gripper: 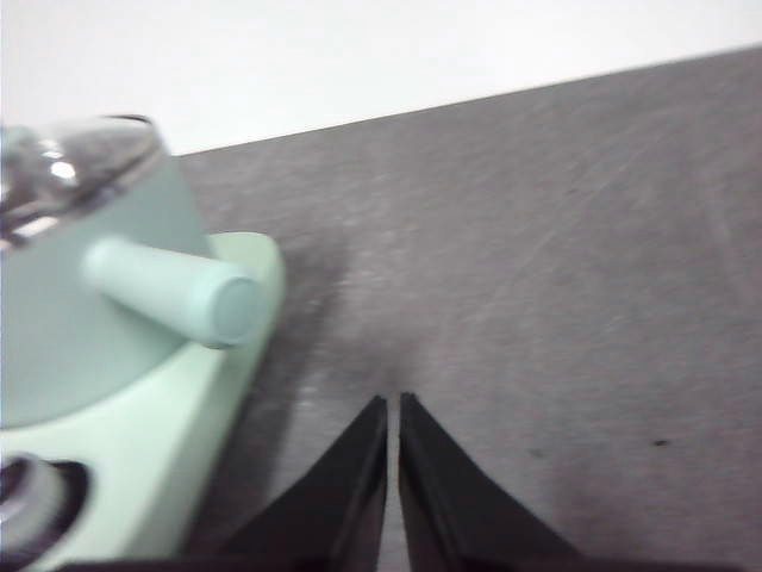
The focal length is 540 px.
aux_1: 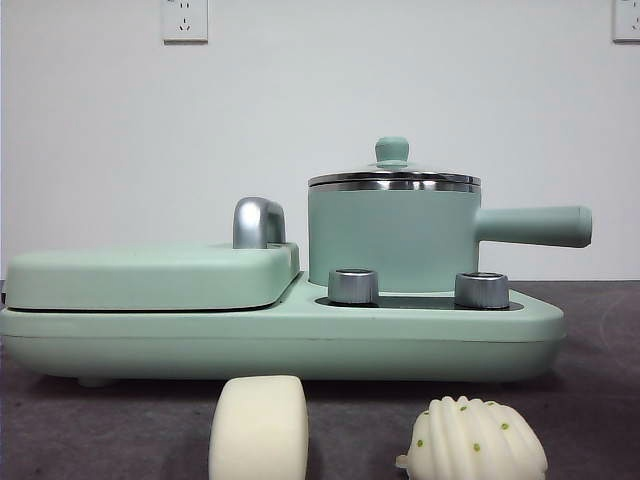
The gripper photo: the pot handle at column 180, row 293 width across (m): 0.028
